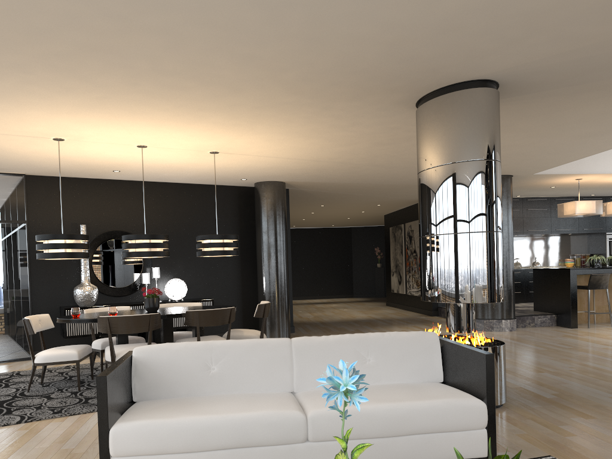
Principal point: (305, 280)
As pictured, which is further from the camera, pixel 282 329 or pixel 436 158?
pixel 282 329

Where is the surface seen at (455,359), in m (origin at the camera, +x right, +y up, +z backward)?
(0.90, -0.48, -3.20)

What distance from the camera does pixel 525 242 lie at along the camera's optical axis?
1327cm

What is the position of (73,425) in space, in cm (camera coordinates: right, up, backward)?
(-192, -120, -435)

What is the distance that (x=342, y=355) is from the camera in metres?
3.29

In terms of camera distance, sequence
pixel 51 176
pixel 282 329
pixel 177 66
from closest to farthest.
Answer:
pixel 177 66, pixel 51 176, pixel 282 329

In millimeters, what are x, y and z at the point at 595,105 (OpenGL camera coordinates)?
(2843, 1714, -5180)

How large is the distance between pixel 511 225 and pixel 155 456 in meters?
8.17

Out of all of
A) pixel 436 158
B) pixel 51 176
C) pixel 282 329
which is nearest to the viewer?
pixel 436 158

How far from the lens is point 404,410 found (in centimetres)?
272

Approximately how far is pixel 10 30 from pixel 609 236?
1331 cm

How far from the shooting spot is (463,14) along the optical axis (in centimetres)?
319

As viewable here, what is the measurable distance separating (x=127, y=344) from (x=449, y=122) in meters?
4.04

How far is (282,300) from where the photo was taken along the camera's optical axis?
30.0ft

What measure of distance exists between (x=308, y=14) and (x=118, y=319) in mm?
3582

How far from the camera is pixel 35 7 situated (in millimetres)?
2942

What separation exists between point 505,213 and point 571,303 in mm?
1992

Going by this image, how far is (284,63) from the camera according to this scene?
3.86 metres

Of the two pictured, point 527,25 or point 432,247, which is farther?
point 432,247

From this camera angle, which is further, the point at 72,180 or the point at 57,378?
the point at 72,180

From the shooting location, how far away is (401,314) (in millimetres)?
12971

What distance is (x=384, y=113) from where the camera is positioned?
5.21m

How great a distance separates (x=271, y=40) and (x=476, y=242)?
2.26 m
